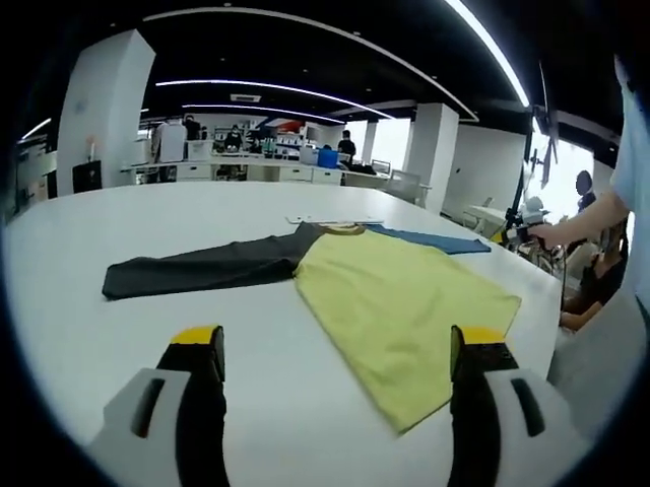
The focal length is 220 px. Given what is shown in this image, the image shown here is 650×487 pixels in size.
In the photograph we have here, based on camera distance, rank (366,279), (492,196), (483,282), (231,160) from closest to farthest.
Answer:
(366,279), (483,282), (231,160), (492,196)

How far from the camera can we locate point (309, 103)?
5.406 m

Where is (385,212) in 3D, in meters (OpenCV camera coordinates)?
(0.186, -0.097, 0.765)

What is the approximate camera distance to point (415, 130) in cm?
398.5

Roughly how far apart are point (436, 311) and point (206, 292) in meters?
0.305

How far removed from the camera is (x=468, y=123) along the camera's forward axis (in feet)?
12.722

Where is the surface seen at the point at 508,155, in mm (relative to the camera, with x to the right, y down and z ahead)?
(3727, -1788, 3197)

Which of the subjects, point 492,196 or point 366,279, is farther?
point 492,196

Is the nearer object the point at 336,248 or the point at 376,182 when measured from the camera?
the point at 336,248

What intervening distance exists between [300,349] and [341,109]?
22.311 ft

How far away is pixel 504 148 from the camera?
3.248 metres

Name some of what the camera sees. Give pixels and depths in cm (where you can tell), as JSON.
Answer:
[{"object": "grey sleeve", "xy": [203, 272], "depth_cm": 25.7}, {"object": "blue sleeve", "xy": [432, 241]}, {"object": "white table", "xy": [81, 294]}]

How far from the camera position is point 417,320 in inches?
9.63

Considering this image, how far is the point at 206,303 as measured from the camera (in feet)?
0.690

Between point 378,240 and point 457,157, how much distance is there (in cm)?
516.9

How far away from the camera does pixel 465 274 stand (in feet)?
1.255

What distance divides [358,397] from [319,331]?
0.281 ft

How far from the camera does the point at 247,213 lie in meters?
0.522
